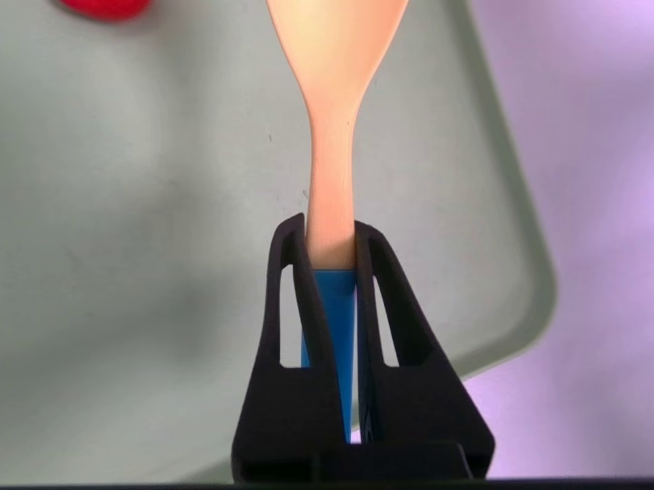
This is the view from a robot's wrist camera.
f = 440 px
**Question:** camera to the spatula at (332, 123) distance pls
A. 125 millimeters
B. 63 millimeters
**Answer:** A

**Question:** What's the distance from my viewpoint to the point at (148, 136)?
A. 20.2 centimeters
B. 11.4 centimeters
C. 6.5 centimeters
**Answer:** A

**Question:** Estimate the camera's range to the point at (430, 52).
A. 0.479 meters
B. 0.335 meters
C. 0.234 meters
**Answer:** C

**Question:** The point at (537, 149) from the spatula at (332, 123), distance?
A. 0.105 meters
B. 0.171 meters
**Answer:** B

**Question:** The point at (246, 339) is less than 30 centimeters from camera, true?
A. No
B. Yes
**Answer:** B

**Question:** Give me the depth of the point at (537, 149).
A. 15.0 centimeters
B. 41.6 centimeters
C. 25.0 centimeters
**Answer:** C

